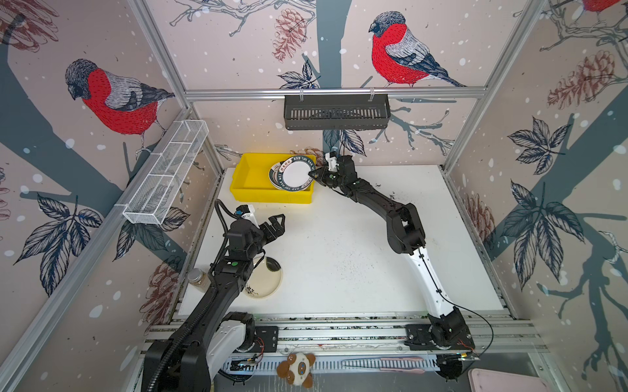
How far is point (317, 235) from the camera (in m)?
1.001
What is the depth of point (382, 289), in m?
0.849
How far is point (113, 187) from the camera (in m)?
0.670
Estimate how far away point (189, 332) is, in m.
0.434
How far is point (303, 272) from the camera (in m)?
0.890
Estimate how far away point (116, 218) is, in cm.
61.9
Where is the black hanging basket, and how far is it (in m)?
(302, 111), 0.972 m
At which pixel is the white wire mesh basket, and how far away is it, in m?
(150, 202), 0.717 m
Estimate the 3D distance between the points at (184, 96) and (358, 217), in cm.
85.8
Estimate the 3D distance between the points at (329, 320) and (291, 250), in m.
0.296
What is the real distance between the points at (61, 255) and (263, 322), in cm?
56.2
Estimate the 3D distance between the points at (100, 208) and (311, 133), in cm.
81.4
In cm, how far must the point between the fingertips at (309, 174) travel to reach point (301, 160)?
9.6
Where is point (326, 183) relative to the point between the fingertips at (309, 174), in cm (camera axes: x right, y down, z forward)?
7.4, 4.0, -6.8
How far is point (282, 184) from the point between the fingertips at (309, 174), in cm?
13.0
